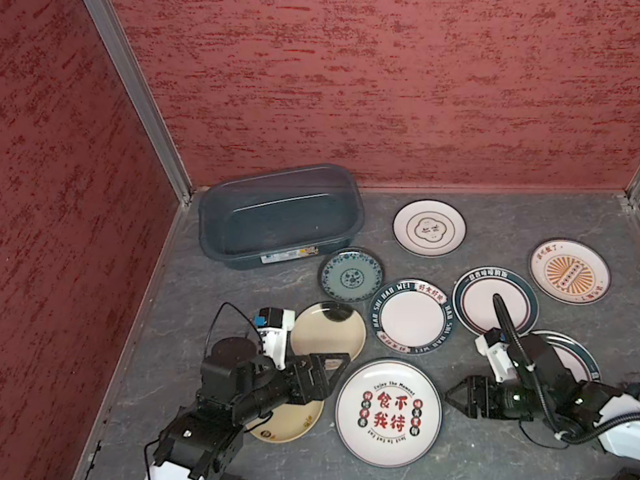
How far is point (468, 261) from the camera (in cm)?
110.5
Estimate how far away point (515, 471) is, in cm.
81.3
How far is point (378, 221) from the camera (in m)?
1.181
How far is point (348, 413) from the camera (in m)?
0.857
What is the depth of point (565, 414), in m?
0.638
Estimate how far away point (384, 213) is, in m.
1.208
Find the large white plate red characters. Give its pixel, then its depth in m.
(388, 413), 0.869 m
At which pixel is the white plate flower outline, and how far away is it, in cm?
(429, 228), 116.2 cm
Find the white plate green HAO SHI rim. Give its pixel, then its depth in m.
(408, 316), 1.004 m
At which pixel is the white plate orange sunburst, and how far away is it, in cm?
(571, 271), 108.4 cm
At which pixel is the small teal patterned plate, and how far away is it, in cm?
(350, 274), 107.5 cm
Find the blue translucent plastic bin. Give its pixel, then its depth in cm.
(244, 221), 118.4 cm
